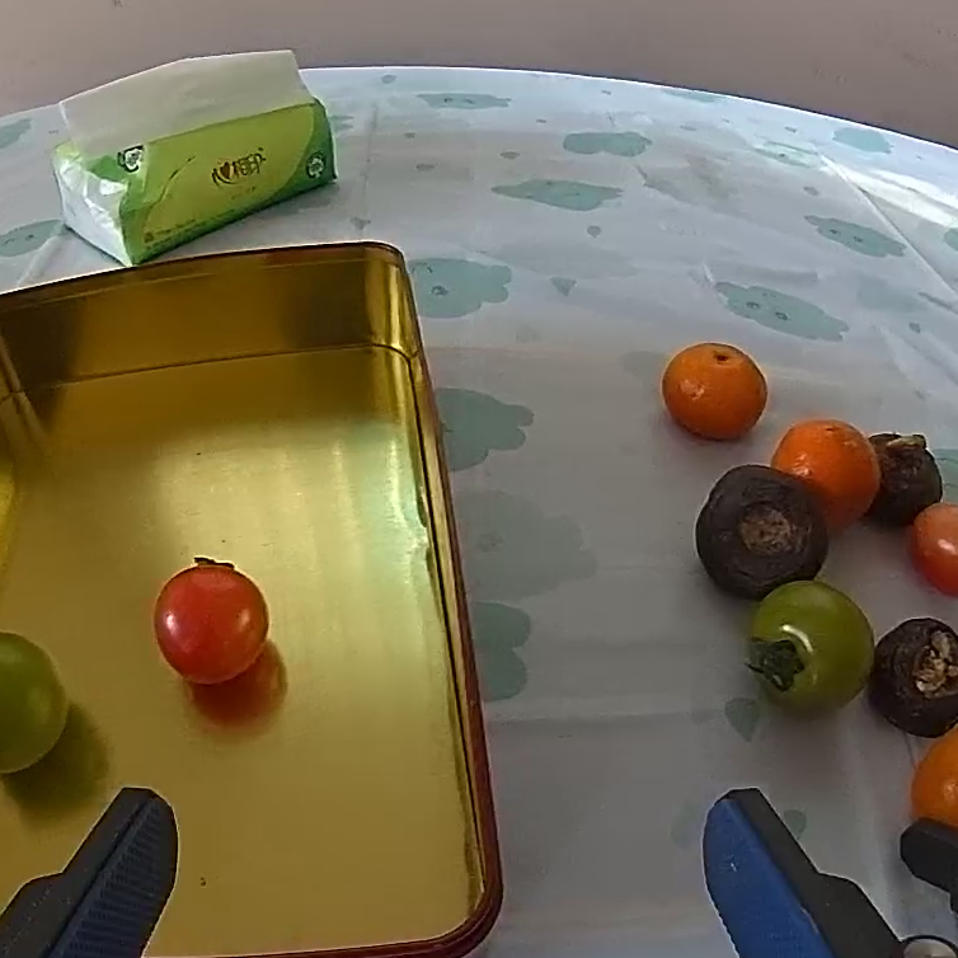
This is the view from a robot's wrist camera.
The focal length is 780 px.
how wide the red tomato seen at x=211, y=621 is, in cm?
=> 3.1 cm
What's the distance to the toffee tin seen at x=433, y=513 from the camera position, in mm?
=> 191 mm
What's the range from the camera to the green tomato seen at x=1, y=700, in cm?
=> 17.3 cm
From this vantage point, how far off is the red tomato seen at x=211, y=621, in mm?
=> 194 mm
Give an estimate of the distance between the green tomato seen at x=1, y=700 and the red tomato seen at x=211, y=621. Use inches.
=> 2.3 in
